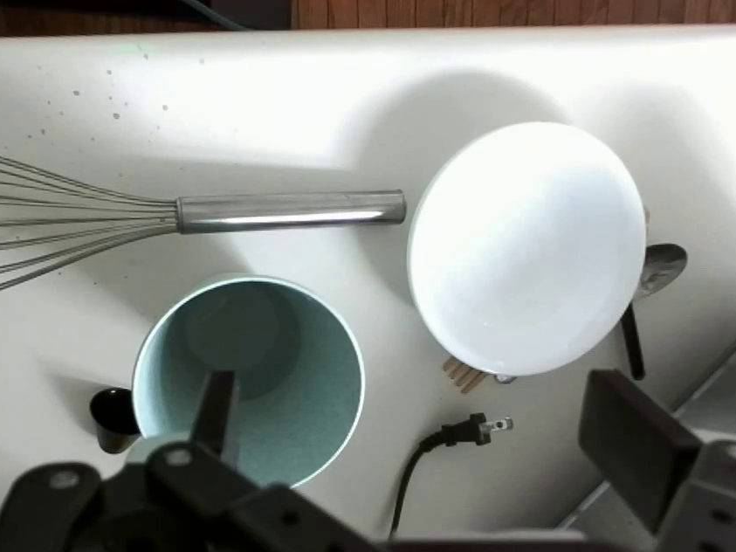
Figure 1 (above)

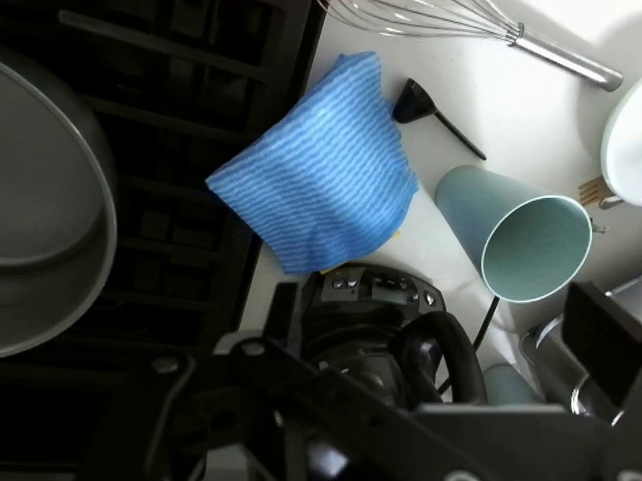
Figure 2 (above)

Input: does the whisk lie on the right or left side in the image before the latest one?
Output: left
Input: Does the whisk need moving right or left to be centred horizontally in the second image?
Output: left
